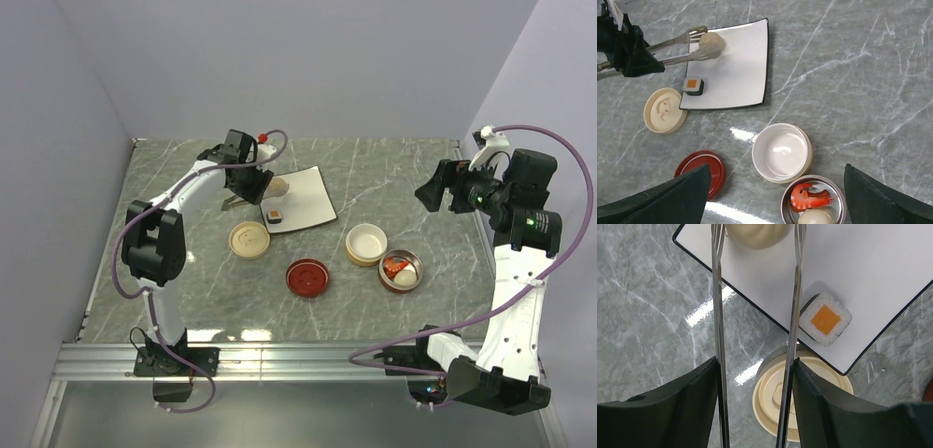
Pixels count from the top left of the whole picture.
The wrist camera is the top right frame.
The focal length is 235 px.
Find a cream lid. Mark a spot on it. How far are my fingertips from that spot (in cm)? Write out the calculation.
Where the fingertips would meet: pixel (775, 170), depth ~ 14.9 cm
Cream lid: pixel (664, 110), depth ~ 59.0 cm
Ahead = object depth - fingertip depth = 59.0 - 14.9 = 44.1 cm
Right of the fingertips ~ -29.9 cm
Down from the fingertips ~ -9.5 cm
Straight-line distance = sqrt(ahead**2 + right**2 + down**2) = sqrt(44.1**2 + (-29.9)**2 + (-9.5)**2) = 54.1 cm
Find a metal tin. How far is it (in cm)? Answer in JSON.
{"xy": [839, 196], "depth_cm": 43.2}
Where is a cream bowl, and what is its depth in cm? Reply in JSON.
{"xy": [781, 152], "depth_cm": 48.2}
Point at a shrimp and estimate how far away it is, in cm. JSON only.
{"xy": [807, 196], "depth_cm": 42.2}
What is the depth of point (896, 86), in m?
0.463
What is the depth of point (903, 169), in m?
0.431
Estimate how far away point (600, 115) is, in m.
0.653
